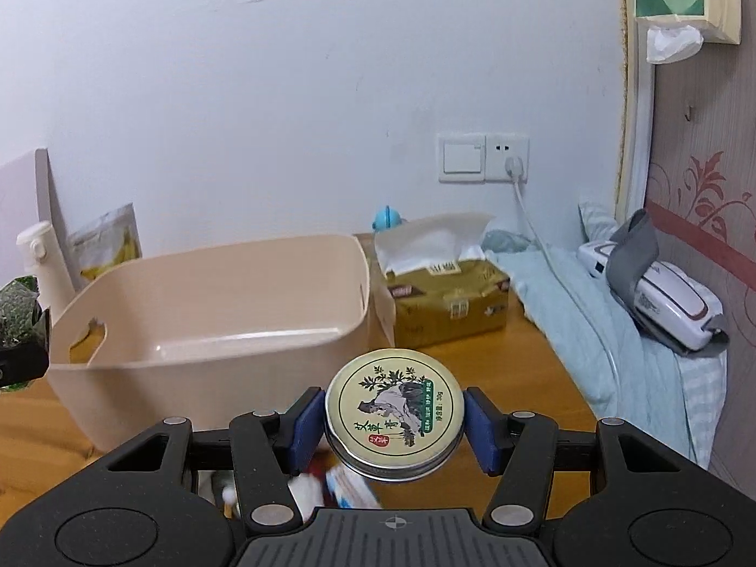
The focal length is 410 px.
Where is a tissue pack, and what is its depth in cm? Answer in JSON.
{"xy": [447, 301], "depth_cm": 41.0}
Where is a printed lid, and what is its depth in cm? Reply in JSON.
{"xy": [394, 406], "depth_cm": 12.6}
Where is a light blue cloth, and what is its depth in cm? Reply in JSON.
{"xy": [588, 324], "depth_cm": 46.0}
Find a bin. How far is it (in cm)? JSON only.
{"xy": [235, 338], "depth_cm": 45.2}
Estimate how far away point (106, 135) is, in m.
0.578
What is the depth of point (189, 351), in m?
0.437
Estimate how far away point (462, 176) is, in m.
0.710
